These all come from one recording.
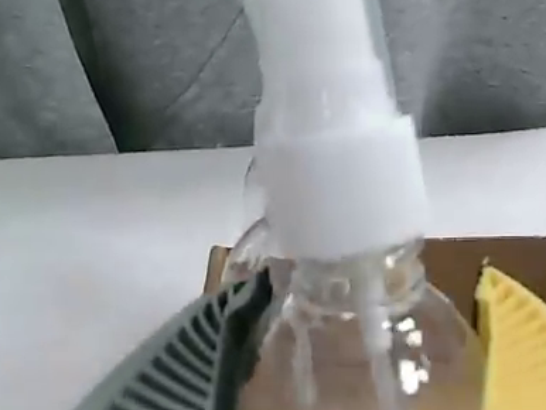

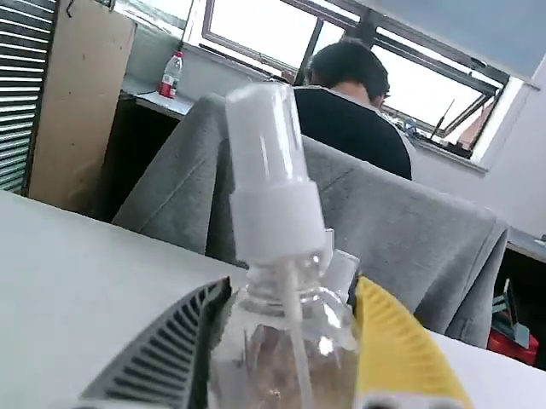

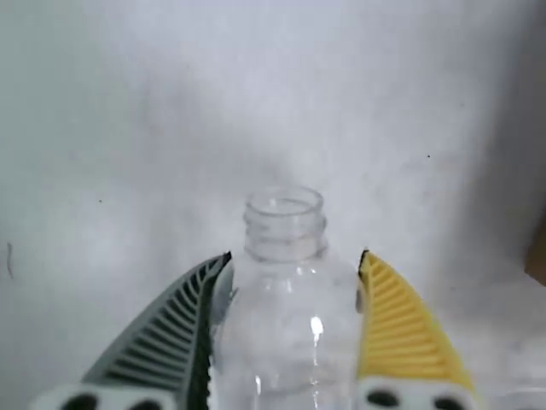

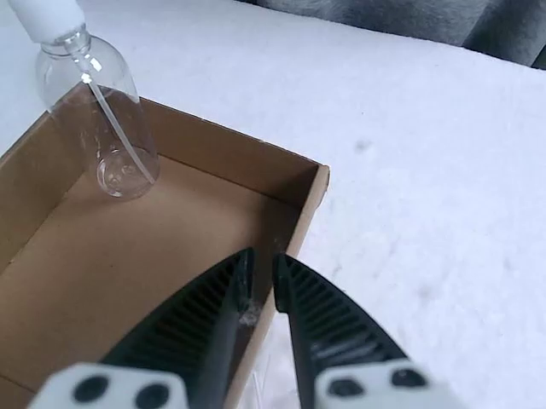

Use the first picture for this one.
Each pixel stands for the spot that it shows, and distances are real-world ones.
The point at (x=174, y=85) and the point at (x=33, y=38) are 0.085 m apart.
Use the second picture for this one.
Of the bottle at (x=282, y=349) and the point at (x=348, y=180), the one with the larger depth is the point at (x=348, y=180).
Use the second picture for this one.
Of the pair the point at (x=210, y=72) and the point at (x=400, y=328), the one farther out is the point at (x=210, y=72).
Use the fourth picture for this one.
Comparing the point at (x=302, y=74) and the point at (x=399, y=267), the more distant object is the point at (x=302, y=74).
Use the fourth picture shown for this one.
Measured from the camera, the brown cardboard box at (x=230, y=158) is 0.259 m away.
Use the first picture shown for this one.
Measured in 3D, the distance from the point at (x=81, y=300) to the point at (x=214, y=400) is 0.210 m.
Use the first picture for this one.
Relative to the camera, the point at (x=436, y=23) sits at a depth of 0.380 m.
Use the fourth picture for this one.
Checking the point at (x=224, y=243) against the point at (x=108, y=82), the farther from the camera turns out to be the point at (x=224, y=243).
